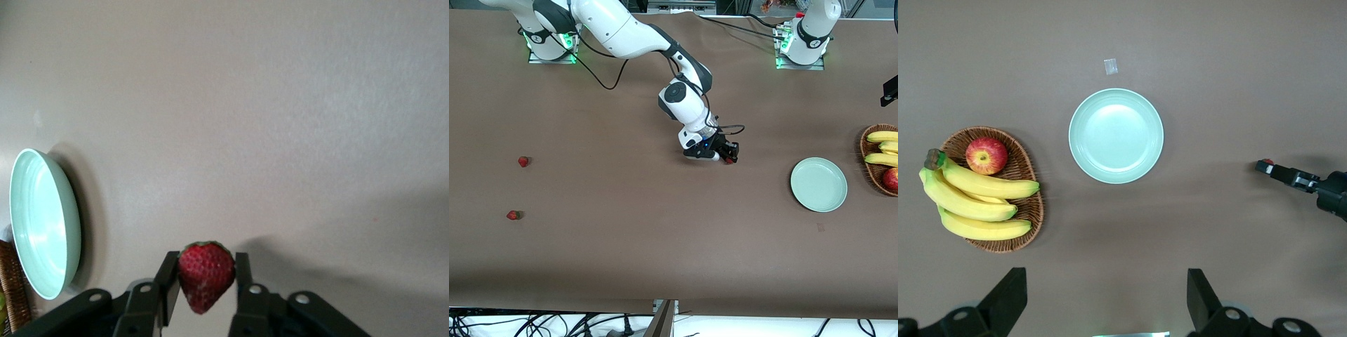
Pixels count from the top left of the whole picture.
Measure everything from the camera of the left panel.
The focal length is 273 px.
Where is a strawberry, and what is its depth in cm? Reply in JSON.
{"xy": [206, 275], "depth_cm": 13.4}
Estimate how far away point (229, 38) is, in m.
0.178
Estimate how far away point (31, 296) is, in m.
0.468
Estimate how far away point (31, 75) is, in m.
0.390
